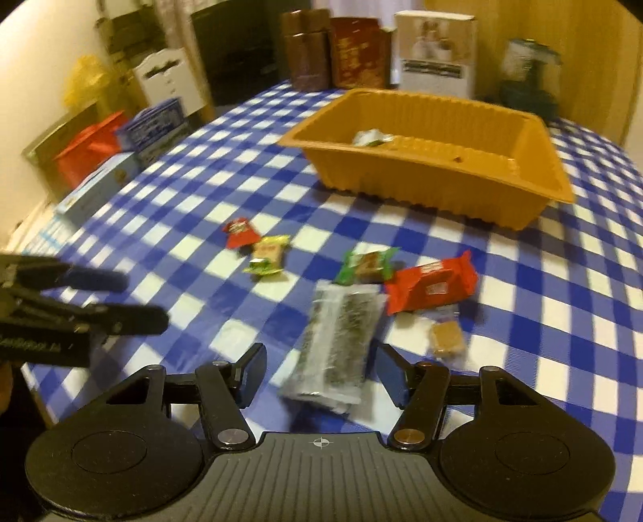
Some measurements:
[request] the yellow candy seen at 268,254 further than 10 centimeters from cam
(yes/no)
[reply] yes
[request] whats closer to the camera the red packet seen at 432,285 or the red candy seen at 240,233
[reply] the red packet
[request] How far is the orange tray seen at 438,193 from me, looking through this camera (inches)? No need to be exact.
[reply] 10 inches
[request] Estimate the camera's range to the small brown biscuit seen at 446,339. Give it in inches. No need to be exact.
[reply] 7 inches
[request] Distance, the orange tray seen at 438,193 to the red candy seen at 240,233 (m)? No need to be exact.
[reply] 0.18 meters
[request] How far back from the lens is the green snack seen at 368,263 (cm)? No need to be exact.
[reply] 22 centimeters
